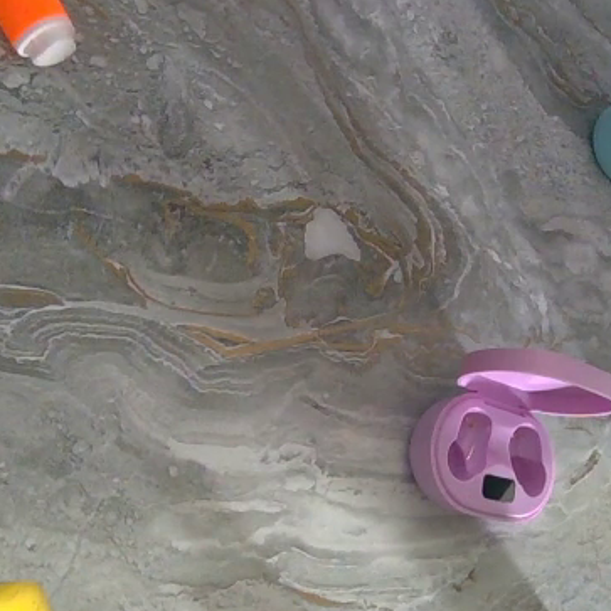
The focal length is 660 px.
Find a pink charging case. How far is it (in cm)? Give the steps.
Position in the image: (482, 456)
Edge pixels: (452, 507), (563, 355)
Size in the image = sqrt((563 - 452)^2 + (507 - 355)^2) = 188 px
Physical size ≈ 5.9 cm
Distance = focal length * physical size / size in the image = 660 * 5.9 / 188 = 20.7 cm
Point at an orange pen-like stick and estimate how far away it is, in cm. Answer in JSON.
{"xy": [26, 5], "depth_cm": 15.6}
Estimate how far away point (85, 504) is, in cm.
16.3
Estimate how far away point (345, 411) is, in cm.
21.2
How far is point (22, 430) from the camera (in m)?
0.16
